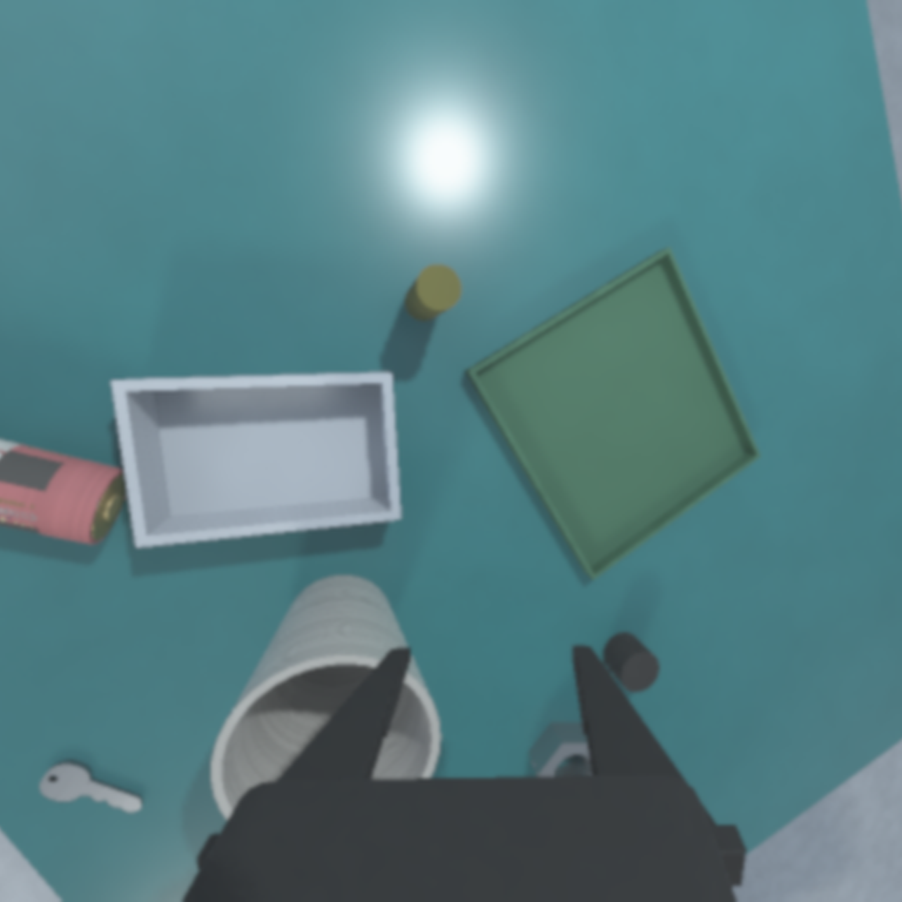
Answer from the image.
Lateral offset, tool tip to the tray located at x=257, y=454 (centimeters)?

left by 11.8 centimetres

Need to align with the cup: what's my horizontal and vertical correction (centimeters)?

left by 9.1 centimetres, then down by 7.6 centimetres

How much should the hand move in the plane at right angles to the fingers to point right at the cylinder (centimeters)?

left by 2.6 centimetres, then up by 11.2 centimetres

How much reach is still needed along the approach axis to get level with the tray located at x=257, y=454 (centimeters)?

10.2 centimetres

